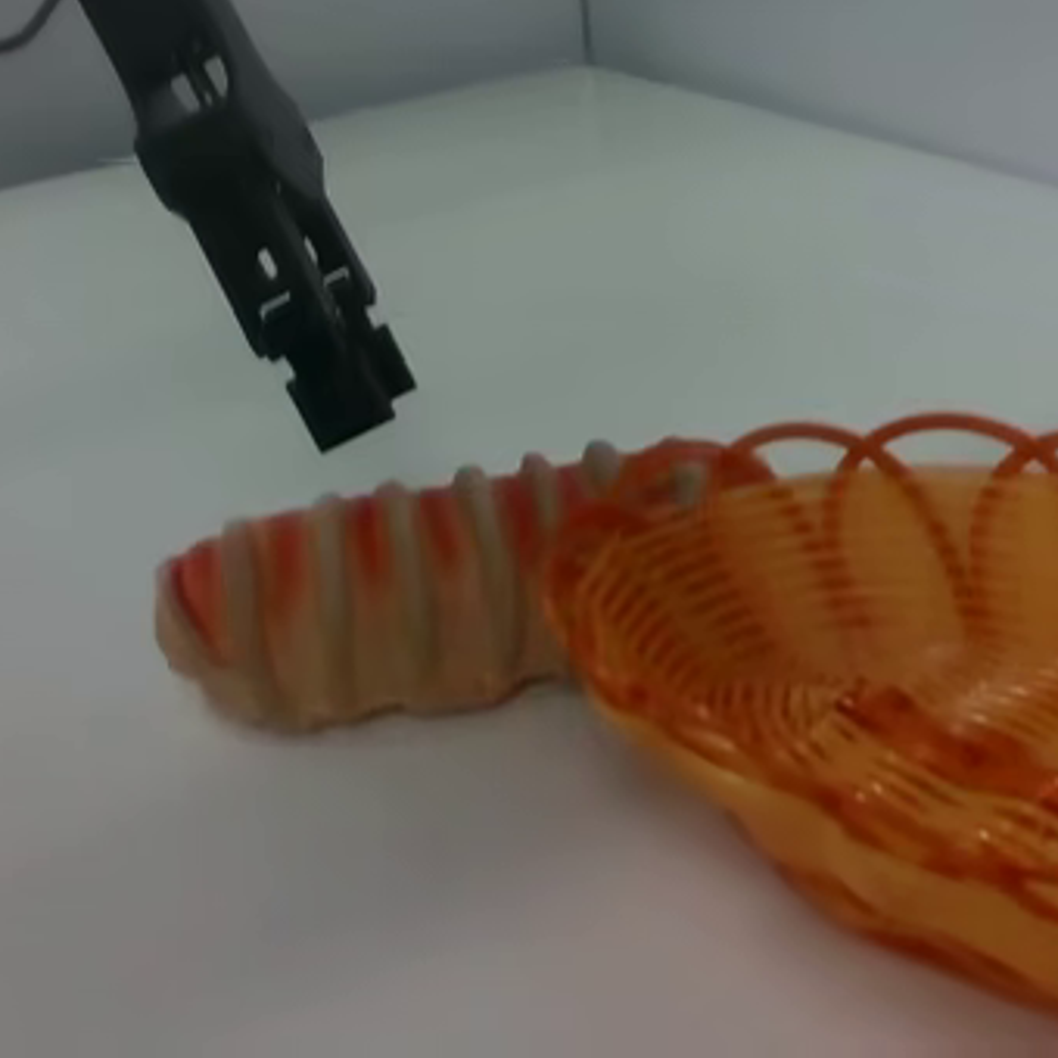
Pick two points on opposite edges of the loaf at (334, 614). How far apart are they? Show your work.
True size ≈ 8.5 cm
Edge pixels: (162, 648), (541, 575)
Size in pixels = √((541 − 162)² + (648 − 575)²) = 386 px
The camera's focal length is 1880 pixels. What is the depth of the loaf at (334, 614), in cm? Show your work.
Depth = focal length × true size ÷ size in pixels = 1880 × 8.5 ÷ 386 = 41.4 cm
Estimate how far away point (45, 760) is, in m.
0.42
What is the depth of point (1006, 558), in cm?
39.6
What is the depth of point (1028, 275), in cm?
64.6
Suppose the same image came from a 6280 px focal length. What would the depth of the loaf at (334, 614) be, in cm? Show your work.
Depth = focal length × true size ÷ size in pixels = 6280 × 8.5 ÷ 386 = 138.3 cm
